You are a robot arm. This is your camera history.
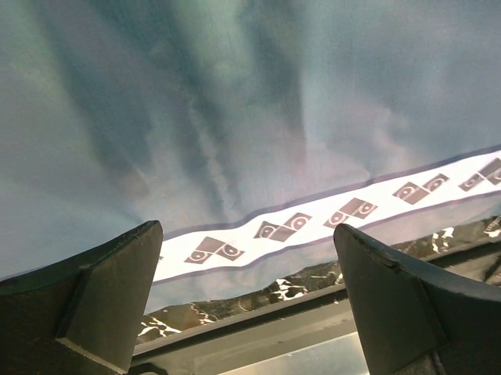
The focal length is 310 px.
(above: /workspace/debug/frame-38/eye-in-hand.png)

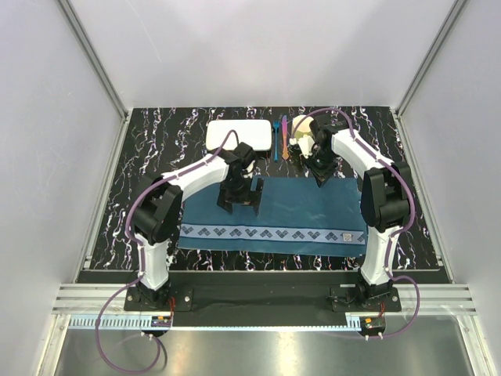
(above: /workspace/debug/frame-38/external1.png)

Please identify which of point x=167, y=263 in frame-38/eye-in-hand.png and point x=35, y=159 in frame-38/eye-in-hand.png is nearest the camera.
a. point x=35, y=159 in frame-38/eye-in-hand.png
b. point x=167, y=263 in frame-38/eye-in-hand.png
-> a. point x=35, y=159 in frame-38/eye-in-hand.png
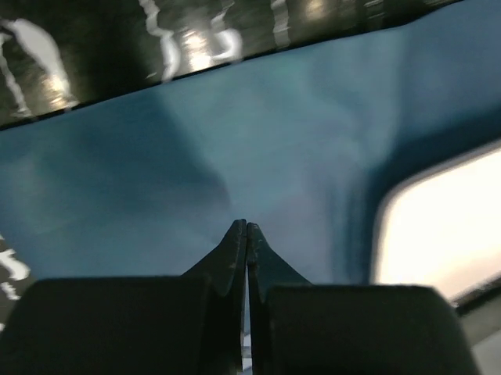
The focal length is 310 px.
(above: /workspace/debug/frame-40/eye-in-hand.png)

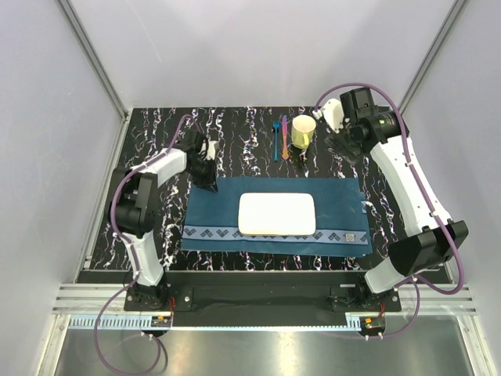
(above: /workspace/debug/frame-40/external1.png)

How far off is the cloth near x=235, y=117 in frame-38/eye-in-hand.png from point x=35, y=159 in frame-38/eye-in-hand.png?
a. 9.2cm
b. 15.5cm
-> a. 9.2cm
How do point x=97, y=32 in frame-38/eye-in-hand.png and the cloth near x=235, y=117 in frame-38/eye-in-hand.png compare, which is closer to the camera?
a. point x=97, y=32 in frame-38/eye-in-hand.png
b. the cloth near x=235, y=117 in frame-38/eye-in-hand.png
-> a. point x=97, y=32 in frame-38/eye-in-hand.png
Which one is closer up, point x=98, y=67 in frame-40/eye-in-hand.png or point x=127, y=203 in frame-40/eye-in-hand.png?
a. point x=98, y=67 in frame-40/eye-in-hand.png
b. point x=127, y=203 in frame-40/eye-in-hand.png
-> a. point x=98, y=67 in frame-40/eye-in-hand.png
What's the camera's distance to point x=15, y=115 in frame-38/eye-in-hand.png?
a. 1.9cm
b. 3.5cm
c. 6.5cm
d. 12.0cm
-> d. 12.0cm
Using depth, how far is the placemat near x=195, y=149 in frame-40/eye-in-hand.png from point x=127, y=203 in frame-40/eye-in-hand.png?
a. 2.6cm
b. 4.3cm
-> b. 4.3cm
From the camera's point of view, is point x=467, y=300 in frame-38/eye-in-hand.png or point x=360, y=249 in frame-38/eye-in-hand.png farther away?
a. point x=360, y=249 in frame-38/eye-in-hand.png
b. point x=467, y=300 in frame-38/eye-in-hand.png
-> a. point x=360, y=249 in frame-38/eye-in-hand.png
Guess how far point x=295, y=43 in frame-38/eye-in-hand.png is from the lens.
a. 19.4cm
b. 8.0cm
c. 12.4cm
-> c. 12.4cm
